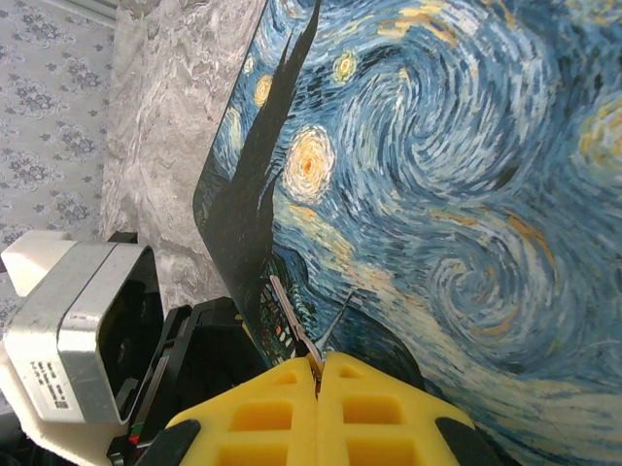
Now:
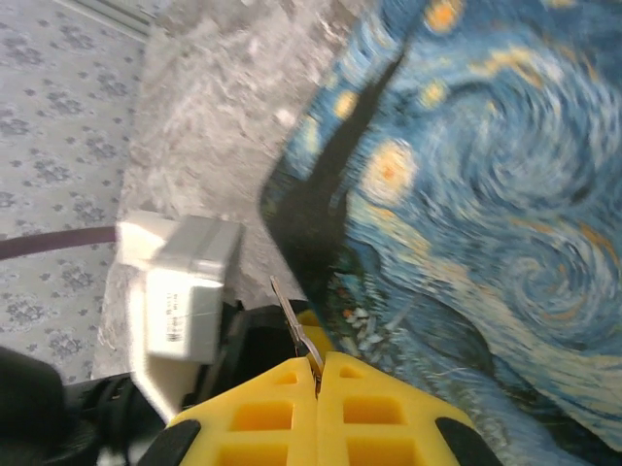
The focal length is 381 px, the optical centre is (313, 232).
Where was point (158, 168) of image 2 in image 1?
[134, 160]
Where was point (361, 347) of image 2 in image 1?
hidden
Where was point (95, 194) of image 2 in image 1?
[77, 191]
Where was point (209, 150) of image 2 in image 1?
[178, 138]
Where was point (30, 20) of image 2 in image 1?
out of view
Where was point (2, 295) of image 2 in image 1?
out of view
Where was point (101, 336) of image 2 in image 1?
hidden
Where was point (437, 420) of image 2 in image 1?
on the gripper
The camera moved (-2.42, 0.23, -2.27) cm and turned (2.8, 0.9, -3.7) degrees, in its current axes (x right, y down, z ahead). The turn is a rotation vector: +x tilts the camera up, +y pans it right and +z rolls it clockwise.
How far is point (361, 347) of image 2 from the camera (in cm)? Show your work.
In image 1: hidden, so can't triangulate
Depth ≈ 12.7 cm
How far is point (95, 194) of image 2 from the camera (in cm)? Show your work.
In image 1: (77, 191)
Lens distortion: small
With the camera's turn undone = (77, 191) rotated by (-2.8, -0.9, 3.7) degrees = (72, 194)
Shift in x = 72 - 95 = -23 px
Pixels from centre = 72 - 313 = -241 px
Depth = (focal length · move right - pixels from centre · move ahead) / shift = (381 · (-2.42) - (-241) · (-2.27)) / (-23) = (-922.02 - 547.07) / (-23) = -1469.09 / (-23) = 63.9 cm
